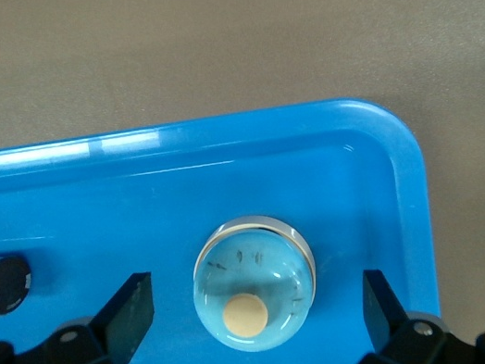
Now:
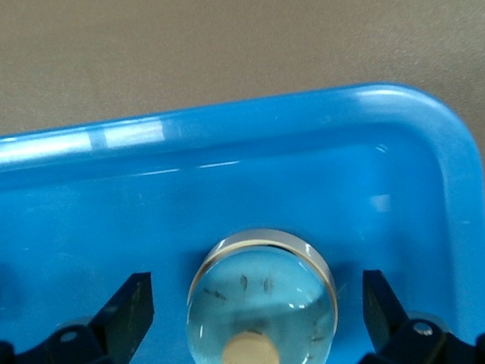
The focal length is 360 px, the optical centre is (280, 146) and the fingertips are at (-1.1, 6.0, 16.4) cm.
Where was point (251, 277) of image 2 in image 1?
[245, 252]
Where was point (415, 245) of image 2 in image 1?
[376, 225]
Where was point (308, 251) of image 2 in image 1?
[293, 234]
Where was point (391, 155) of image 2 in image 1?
[355, 154]
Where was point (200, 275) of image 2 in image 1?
[204, 252]
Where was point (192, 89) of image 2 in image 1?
[195, 101]
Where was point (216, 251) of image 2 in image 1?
[217, 233]
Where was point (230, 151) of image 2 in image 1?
[224, 153]
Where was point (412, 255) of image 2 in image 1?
[374, 233]
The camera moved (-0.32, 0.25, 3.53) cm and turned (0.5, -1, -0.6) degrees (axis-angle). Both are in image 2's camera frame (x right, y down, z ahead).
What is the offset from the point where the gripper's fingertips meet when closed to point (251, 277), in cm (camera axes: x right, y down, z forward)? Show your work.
In image 1: (245, 252)
Lens distortion: small
Without the rotation = (245, 252) rotated by (-0.5, 1, 0.6) degrees = (250, 255)
Disparity in y = 255 - 277 = -22 px
Pixels from centre = 255 - 146 = 109 px
Depth = (focal length * move down - pixels from centre * move ahead) / disparity = (360 * 0.25 - 109 * 3.53) / (-22) = (90 - 384.77) / (-22) = -294.77 / (-22) = 13.4 cm
Right of the camera = (x - centre x) * depth / focal length = (251 - 280) * 13.4 / 360 = -1.1 cm
Down from the camera = (y - centre y) * depth / focal length = (277 - 146) * 13.4 / 360 = 4.9 cm
Offset = (right, down, depth) - fingertips = (-1.1, 4.9, 13.4) - (-1.1, 6.0, 16.4) = (0.0, -1.1, -3.0) cm
Between the fingers? maybe
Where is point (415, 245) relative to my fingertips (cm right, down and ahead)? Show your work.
In image 1: (376, 225)
Lens distortion: small
Without the rotation = (376, 225) rotated by (-0.5, 1, 0.6) degrees = (382, 230)
Disparity in x = 382 - 415 = -33 px
Pixels from centre = 382 - 280 = 102 px
Depth = (focal length * move right - pixels from centre * move ahead) / disparity = (360 * (-0.32) - 102 * 3.53) / (-33) = (-115.2 - 360.06) / (-33) = -475.26 / (-33) = 14.4 cm
Right of the camera = (x - centre x) * depth / focal length = (415 - 280) * 14.4 / 360 = 5.4 cm
Down from the camera = (y - centre y) * depth / focal length = (245 - 146) * 14.4 / 360 = 4.0 cm
Offset = (right, down, depth) - fingertips = (5.4, 4.0, 14.4) - (-1.1, 6.0, 16.4) = (6.5, -2.0, -2.0) cm
Between the fingers? no
